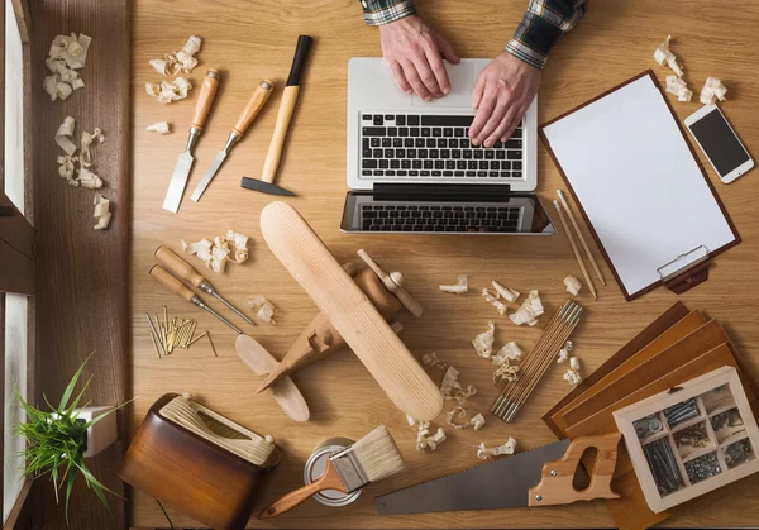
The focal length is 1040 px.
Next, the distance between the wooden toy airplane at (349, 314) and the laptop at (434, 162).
30.5 centimeters
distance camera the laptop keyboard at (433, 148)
168.6 centimeters
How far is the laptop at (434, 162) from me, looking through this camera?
168.2 centimeters
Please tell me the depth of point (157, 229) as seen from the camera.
170.3 centimeters
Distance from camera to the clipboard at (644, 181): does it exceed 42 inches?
yes
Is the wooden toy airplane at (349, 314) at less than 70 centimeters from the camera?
no
